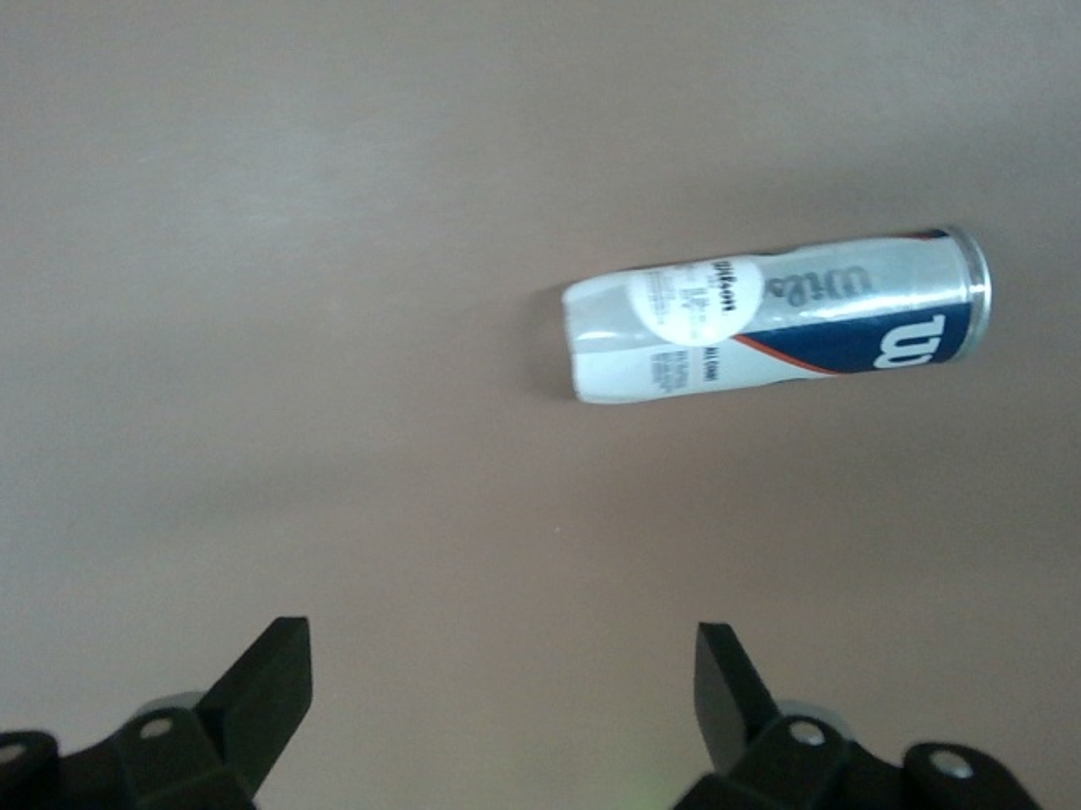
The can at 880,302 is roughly 0.069 m across.
